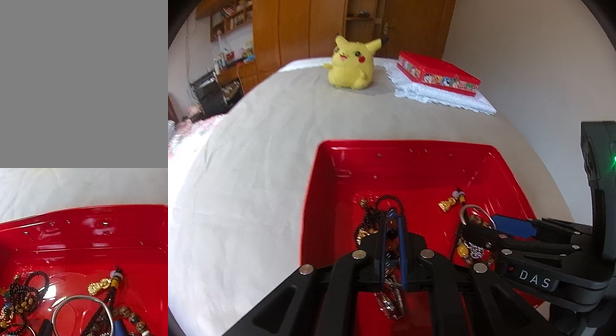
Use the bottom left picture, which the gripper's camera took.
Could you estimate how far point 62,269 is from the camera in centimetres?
21.4

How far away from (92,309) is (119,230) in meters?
0.091

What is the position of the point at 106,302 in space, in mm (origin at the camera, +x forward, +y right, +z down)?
(163, 23, 50)

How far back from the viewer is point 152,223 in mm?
166

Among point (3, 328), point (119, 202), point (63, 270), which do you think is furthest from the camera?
point (119, 202)

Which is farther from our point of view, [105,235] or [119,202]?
[119,202]

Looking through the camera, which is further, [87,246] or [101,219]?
[87,246]

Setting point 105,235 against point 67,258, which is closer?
point 105,235

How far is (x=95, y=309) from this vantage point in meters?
0.172

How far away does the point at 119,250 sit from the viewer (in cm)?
20.5

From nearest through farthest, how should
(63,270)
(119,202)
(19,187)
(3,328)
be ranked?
(3,328) → (63,270) → (119,202) → (19,187)

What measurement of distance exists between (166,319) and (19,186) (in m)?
0.445

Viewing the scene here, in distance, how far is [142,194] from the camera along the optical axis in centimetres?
27.3

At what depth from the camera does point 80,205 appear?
28.8 cm

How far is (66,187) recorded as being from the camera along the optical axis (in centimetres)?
33.6

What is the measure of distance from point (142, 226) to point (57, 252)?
0.115 metres

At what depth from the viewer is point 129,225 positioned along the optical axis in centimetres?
17.7

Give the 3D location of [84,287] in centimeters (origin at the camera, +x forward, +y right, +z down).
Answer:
(19.1, 0.1, 4.1)

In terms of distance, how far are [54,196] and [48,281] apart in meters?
0.191

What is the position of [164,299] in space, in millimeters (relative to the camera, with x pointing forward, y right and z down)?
(158, 85, 47)

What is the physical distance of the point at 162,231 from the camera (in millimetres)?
168

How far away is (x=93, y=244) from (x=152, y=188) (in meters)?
0.171

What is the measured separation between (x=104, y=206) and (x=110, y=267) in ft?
0.239
